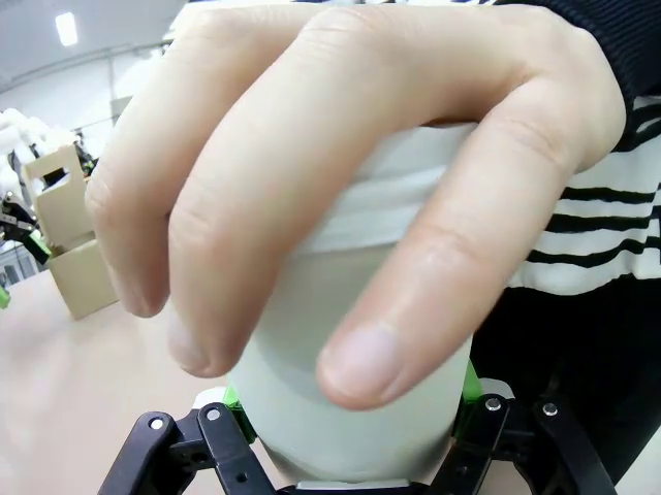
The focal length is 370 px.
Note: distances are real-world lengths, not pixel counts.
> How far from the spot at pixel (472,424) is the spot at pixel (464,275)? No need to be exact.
0.06 m
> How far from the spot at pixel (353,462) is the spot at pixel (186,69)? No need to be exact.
0.10 m
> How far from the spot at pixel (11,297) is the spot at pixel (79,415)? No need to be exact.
0.48 m
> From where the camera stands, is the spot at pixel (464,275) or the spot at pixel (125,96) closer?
the spot at pixel (464,275)
